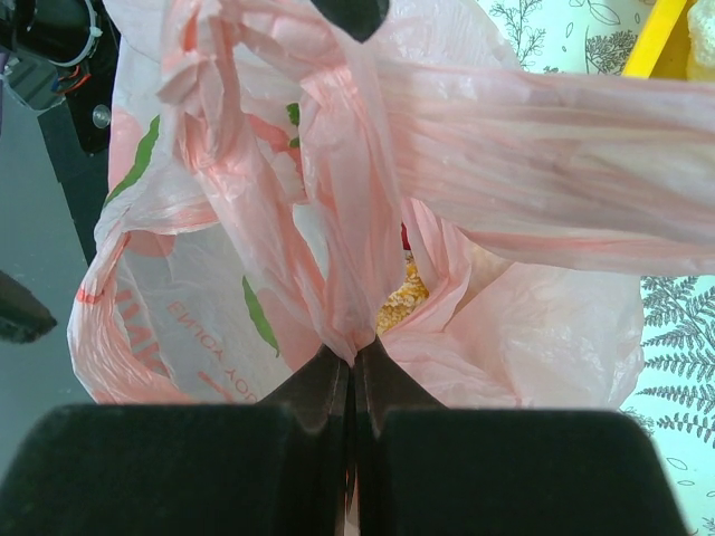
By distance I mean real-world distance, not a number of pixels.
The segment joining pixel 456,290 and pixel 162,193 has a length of 14.8 centimeters.
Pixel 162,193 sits 11.4 centimeters from the camera.
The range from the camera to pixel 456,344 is 20.3 centimeters.
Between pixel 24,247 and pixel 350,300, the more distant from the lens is pixel 24,247.
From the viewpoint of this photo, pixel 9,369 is 44.8 centimeters away.
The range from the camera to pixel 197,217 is 11.2 centimeters.
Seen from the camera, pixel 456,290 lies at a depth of 21.9 centimeters.
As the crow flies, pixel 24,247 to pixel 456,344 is 44.0 centimeters.
